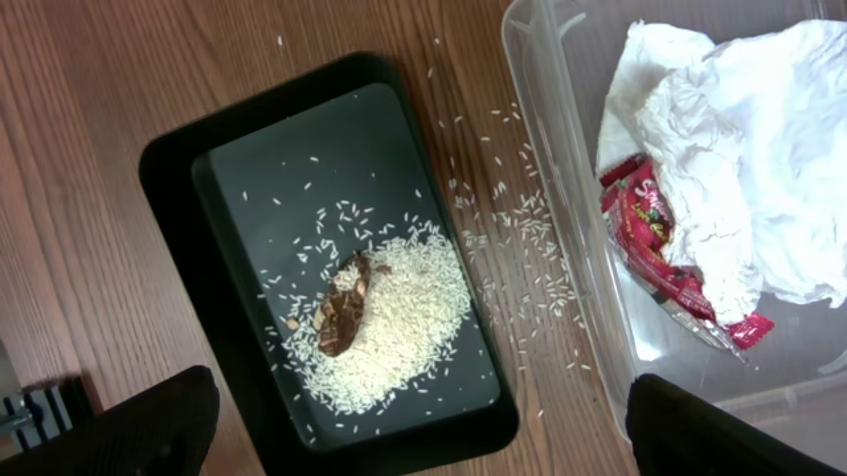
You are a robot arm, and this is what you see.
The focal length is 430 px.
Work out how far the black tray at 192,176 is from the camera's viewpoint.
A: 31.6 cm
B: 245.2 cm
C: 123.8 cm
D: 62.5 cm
A: 31.6 cm
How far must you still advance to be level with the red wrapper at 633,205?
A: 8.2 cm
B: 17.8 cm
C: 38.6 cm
B: 17.8 cm
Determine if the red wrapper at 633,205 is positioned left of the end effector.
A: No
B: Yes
A: No
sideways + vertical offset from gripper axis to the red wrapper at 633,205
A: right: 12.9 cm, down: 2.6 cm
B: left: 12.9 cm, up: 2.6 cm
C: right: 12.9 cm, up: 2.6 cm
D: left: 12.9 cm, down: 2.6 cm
A: right: 12.9 cm, down: 2.6 cm
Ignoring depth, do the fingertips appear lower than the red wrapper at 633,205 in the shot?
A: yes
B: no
A: yes
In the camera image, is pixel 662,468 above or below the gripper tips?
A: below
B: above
A: below
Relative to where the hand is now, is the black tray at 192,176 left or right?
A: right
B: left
B: left
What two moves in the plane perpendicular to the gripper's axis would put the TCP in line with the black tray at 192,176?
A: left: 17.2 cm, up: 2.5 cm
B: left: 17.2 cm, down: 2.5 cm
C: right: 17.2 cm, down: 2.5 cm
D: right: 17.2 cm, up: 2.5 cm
B: left: 17.2 cm, down: 2.5 cm
